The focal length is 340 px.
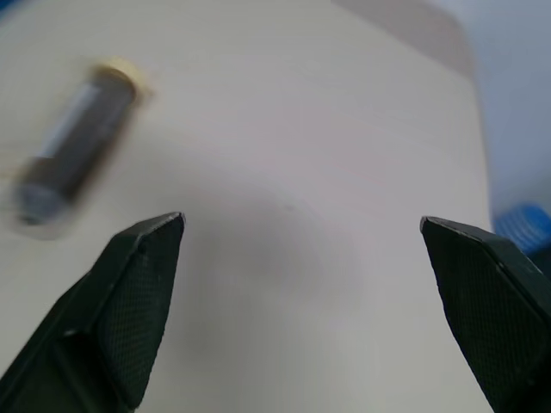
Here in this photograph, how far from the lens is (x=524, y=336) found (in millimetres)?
59

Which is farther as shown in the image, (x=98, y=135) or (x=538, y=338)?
(x=98, y=135)

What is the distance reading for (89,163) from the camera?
177 millimetres

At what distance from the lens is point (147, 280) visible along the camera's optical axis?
74mm

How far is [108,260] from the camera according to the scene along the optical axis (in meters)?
0.07

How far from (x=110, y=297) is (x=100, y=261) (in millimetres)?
10

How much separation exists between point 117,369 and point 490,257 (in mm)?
76

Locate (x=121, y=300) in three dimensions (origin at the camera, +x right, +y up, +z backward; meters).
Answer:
(-0.028, -0.018, -0.062)

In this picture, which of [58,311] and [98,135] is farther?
[98,135]

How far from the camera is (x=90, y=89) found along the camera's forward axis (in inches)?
7.86

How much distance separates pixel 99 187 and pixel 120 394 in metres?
0.16

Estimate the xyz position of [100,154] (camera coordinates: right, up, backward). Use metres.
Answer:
(-0.096, 0.028, -0.185)

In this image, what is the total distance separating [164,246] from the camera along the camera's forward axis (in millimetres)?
86

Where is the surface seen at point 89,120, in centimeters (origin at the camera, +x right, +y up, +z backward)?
(-10.1, 4.7, -18.3)

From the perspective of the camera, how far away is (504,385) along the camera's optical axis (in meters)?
0.06

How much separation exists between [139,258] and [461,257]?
7.3 centimetres

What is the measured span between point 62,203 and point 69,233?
2.4 cm

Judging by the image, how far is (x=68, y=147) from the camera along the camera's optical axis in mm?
171

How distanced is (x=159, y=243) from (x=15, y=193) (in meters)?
0.15

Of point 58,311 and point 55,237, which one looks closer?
point 58,311

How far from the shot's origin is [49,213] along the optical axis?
158 millimetres
